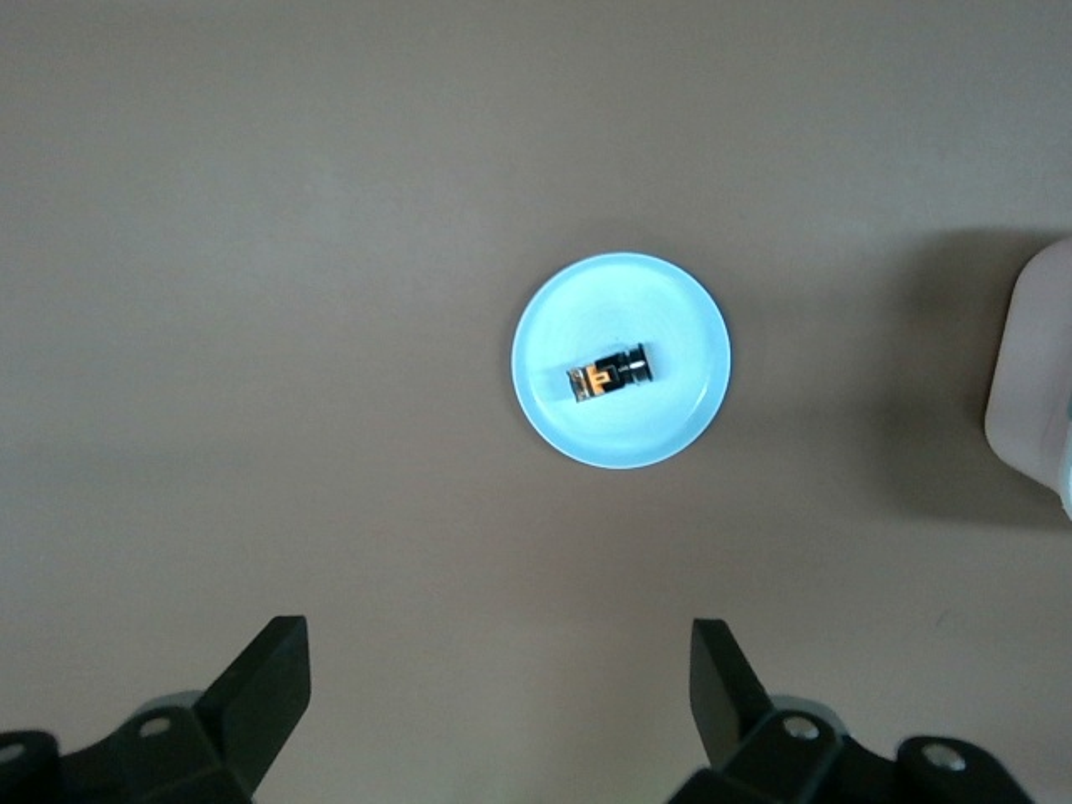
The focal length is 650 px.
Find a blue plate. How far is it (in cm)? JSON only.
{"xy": [612, 302], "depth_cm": 55.8}
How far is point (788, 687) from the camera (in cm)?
63.4
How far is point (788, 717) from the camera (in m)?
0.109
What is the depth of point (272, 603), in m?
0.645
